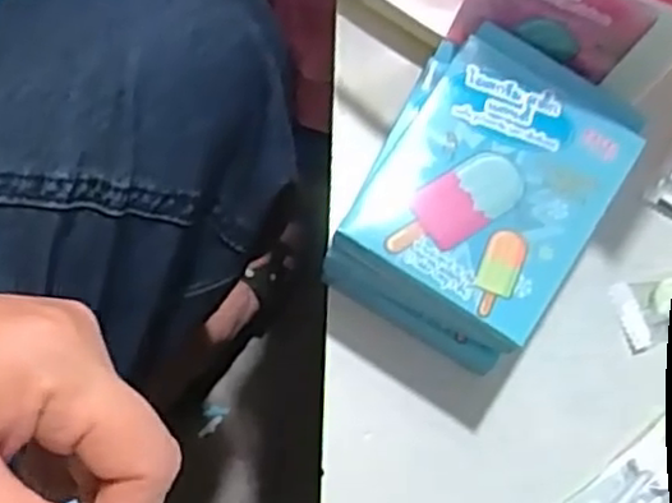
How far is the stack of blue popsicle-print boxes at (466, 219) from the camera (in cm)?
36.5
